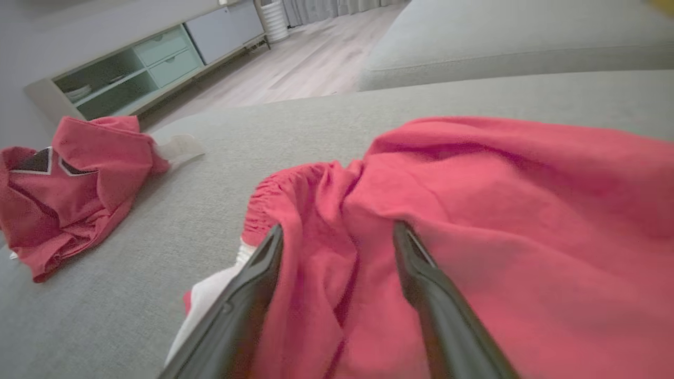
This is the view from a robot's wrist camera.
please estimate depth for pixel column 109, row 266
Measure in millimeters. 212 mm
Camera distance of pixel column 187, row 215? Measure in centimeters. 22.6 cm
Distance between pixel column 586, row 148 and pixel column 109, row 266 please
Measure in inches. 12.8 in
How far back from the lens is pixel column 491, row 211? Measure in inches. 4.2 in
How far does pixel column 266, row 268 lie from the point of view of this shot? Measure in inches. 3.3 in
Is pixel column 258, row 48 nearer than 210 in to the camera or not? yes
